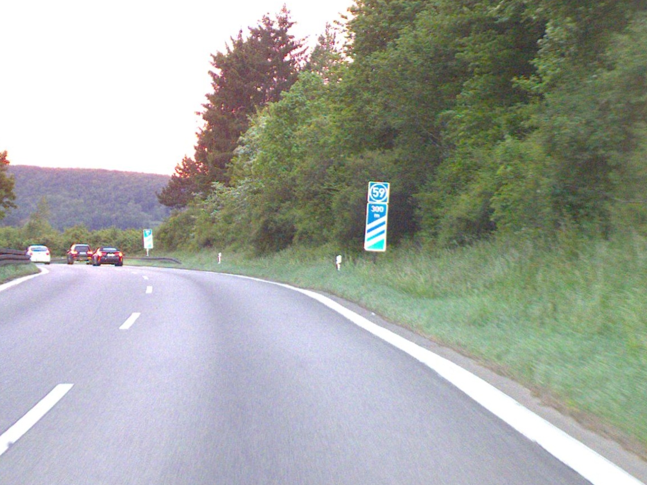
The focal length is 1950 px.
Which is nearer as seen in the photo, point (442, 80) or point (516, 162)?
point (516, 162)

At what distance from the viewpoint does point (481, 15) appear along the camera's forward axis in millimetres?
56580

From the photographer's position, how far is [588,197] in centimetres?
3756

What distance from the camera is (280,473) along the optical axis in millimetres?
12299

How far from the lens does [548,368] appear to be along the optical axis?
1961 centimetres

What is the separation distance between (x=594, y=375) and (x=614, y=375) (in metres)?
0.21

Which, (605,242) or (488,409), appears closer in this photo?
(488,409)

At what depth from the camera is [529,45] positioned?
56.6 meters

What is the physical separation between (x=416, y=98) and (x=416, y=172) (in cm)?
282

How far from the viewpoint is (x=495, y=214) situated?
53.0 metres

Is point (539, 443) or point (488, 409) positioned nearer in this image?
point (539, 443)

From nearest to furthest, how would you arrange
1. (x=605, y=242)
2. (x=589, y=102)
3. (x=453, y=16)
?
(x=605, y=242), (x=589, y=102), (x=453, y=16)

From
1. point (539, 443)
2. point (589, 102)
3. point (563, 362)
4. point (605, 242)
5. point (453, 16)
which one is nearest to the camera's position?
point (539, 443)

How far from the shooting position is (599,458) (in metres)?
13.2

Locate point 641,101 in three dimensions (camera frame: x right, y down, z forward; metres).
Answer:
(5.97, -2.63, 36.67)

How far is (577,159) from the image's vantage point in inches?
1511

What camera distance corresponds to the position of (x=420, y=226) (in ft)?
238

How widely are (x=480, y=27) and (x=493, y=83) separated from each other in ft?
9.89

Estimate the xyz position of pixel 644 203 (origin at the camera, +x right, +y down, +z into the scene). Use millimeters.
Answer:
(5481, -657, 33283)

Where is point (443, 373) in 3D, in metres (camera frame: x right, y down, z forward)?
(1.24, 1.35, 20.17)

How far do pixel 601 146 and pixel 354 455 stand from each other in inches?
982

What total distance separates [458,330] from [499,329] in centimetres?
234

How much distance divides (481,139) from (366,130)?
65.8 feet
